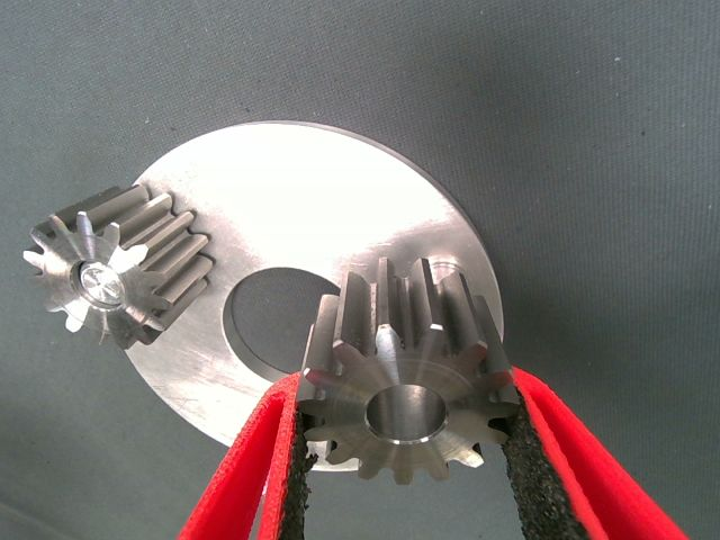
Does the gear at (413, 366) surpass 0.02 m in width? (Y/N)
Y.

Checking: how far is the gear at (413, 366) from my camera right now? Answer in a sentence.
The gear at (413, 366) is at a depth of 0.077 m.

